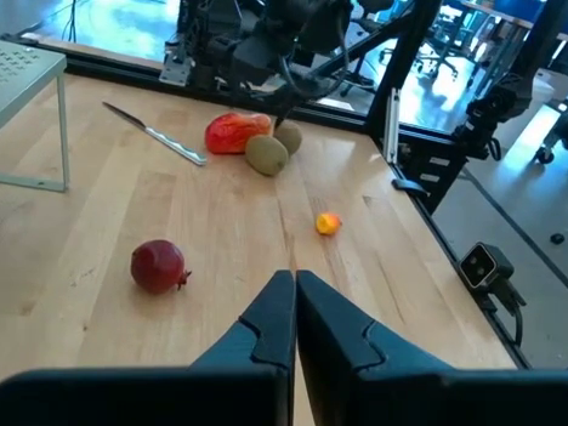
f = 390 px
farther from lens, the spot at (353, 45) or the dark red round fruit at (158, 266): the spot at (353, 45)
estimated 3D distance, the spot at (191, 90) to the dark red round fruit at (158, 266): 50.1 cm
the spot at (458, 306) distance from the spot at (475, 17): 512.6 cm
